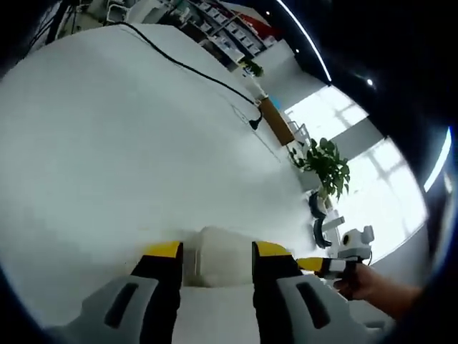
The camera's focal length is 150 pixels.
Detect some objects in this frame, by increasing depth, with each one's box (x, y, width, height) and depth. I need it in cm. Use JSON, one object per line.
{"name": "green potted plant", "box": [289, 138, 62, 63], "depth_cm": 81.0}
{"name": "brown cardboard box", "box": [258, 97, 36, 49], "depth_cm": 82.4}
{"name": "green potted plant", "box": [242, 58, 22, 19], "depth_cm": 272.4}

